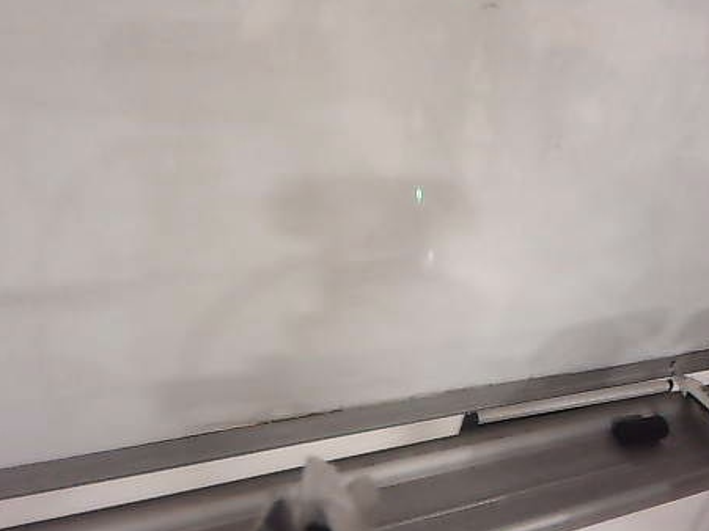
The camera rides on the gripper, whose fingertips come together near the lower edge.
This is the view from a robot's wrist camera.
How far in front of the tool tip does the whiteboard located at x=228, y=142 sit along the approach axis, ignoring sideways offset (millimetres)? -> 180mm.
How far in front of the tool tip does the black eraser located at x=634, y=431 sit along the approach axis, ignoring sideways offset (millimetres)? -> 273mm.
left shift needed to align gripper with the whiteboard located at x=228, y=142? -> Yes
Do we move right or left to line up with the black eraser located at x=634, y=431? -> Right, that's it.
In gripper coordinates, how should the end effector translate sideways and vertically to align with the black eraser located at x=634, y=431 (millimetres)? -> Shift 178mm right and 247mm down.
